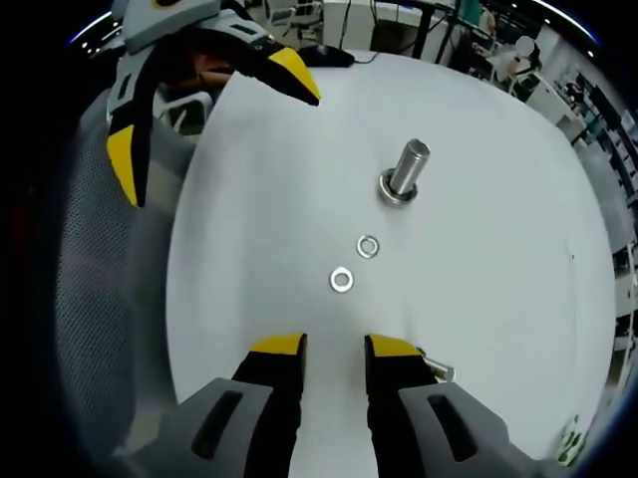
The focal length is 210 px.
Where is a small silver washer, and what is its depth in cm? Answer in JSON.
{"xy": [340, 273], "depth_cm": 16.8}
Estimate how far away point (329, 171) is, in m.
0.20
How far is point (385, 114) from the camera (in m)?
0.23
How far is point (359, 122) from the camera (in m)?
0.22
